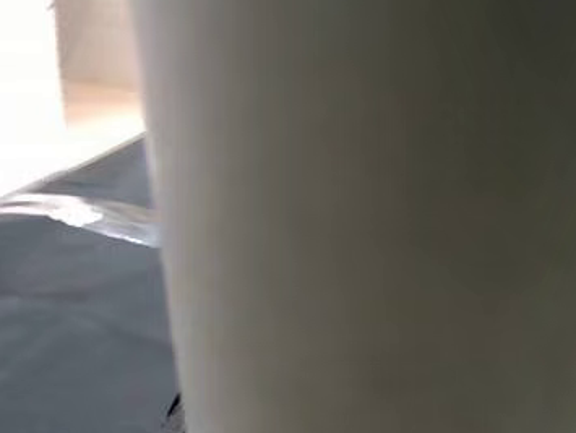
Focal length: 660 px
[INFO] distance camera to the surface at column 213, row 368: 2.2 in
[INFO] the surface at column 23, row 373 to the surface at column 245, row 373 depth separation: 9.9 in
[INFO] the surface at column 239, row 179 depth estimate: 1.8 in
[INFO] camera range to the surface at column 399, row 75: 1.6 in
